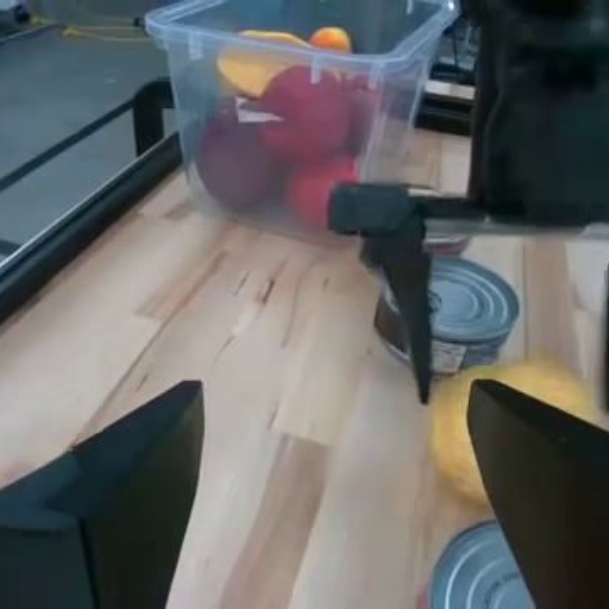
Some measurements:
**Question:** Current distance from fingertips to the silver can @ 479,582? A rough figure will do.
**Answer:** My estimate: 14 cm.

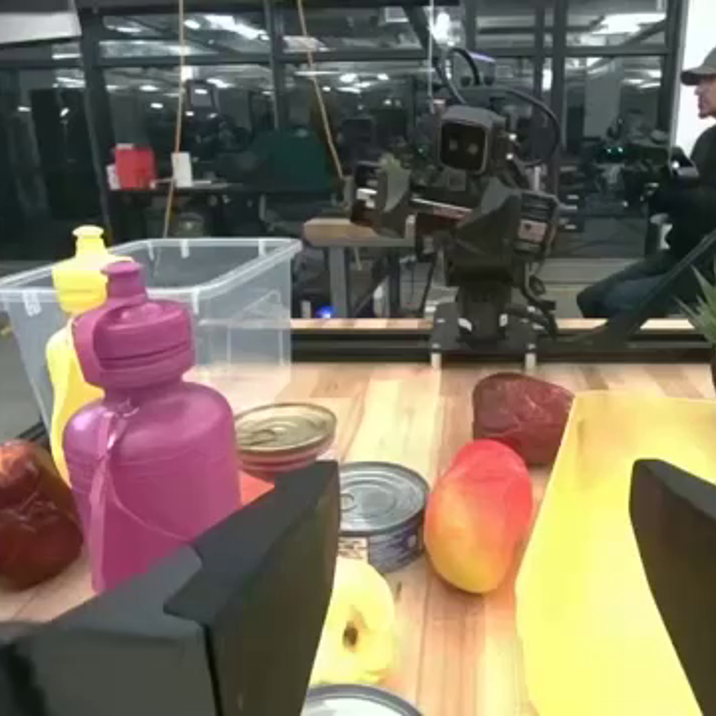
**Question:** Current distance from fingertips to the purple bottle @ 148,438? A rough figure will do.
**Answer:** My estimate: 19 cm.

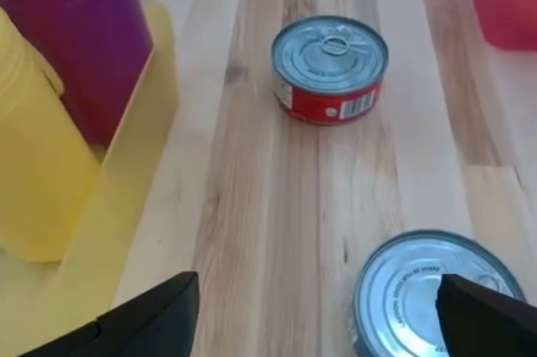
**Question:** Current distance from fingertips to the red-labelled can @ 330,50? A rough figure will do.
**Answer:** My estimate: 23 cm.

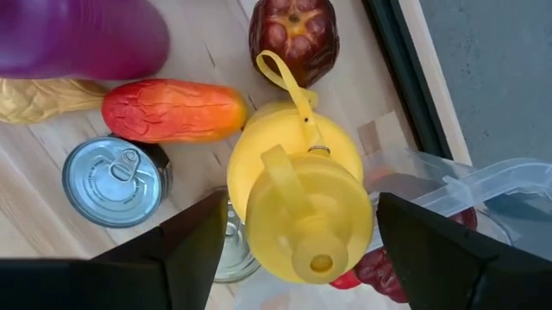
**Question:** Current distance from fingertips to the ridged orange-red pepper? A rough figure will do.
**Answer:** My estimate: 15 cm.

